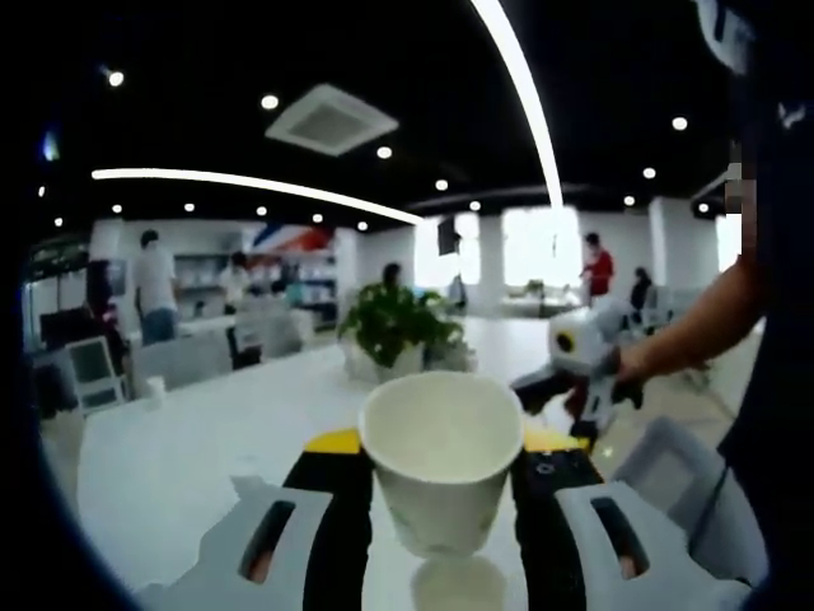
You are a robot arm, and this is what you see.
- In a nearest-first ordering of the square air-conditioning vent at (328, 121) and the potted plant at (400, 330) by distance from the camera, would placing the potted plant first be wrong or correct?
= correct
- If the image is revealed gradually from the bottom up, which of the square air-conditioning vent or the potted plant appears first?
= the potted plant
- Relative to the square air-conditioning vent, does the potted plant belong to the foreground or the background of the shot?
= the foreground
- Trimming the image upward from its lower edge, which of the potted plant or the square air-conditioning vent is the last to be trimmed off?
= the square air-conditioning vent
